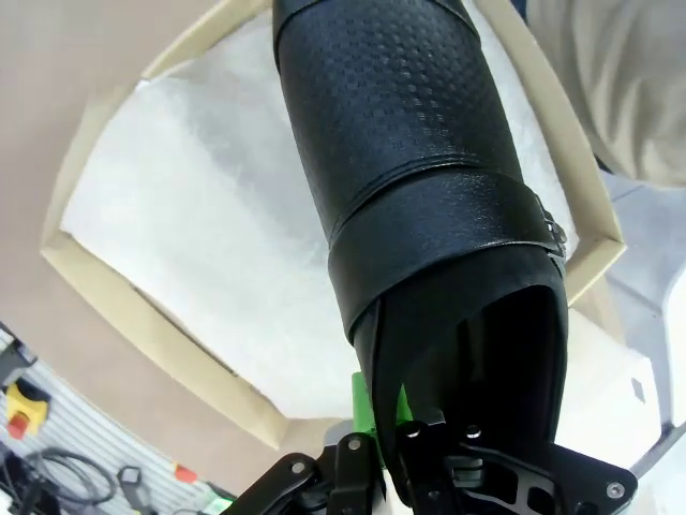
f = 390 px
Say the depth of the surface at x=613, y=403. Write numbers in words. Forty-one centimetres.
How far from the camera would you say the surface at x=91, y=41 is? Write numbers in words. Twenty-six centimetres.
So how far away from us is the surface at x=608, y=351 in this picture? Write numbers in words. Thirty-six centimetres.
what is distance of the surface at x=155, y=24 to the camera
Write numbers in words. Twenty-six centimetres.
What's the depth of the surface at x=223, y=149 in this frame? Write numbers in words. Twenty-one centimetres.
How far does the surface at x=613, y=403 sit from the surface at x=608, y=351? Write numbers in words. Twelve centimetres.
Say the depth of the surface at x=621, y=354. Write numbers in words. Thirty-four centimetres.
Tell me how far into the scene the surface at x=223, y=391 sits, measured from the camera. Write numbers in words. Thirty-nine centimetres.
